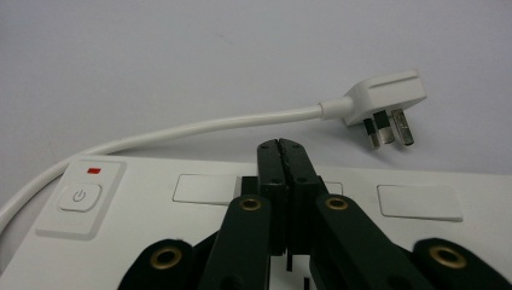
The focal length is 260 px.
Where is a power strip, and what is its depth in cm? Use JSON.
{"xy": [127, 202], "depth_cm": 11.6}
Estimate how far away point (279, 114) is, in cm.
14.2
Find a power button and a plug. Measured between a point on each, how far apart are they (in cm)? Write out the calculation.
Power button: at (80, 193), depth: about 11.8 cm
Plug: at (377, 99), depth: about 13.0 cm
Difference across the image: about 14.7 cm
Depth difference = 13.0 - 11.8 = 1.2 cm
Distance = sqrt(difference across the image^2 + depth difference^2) = sqrt(14.7^2 + 1.2^2) = 14.7 cm
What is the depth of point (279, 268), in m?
0.080
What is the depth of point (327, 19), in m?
0.230
